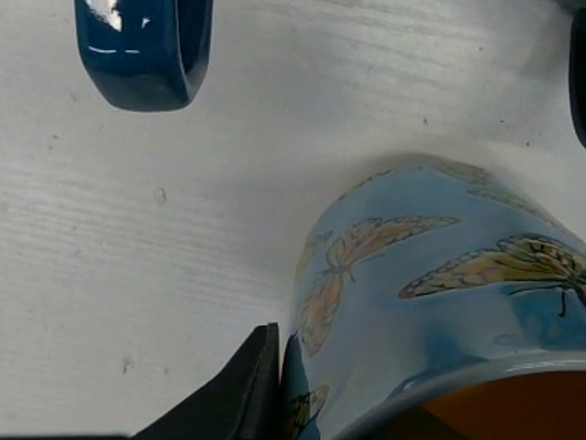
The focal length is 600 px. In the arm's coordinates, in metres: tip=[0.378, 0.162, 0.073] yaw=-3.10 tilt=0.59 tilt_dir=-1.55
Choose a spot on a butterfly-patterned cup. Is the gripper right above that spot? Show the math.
Butterfly-patterned cup: at (382, 346)
Spot straight below the gripper: (302, 287)
Gap right in the image ≈ 0.013 m
Gap up in the image ≈ 0.017 m (measured in the arm's xy plane; from this camera angle, the point appears below the landing spot)
Image right, in the arm's axes = (cos(yaw), sin(yaw)) = (cos(-3.10), sin(-3.10)) = (-0.999, -0.042)
Image up, in the arm's axes = (-sin(yaw), cos(yaw)) = (0.042, -0.999)
Move = gap right * image right + gap up * image up = 0.013 * (-0.999, -0.042) + 0.017 * (0.042, -0.999) = (-0.012, -0.018) m
Goal = tip + move = (0.378, 0.162) + (-0.012, -0.018) = (0.366, 0.144) m
Distance to move = sqrt((-0.012)^2 + (-0.018)^2) = 0.022 m
Lined up (within 0.02 m)? 0.022 >= 0.02, so no
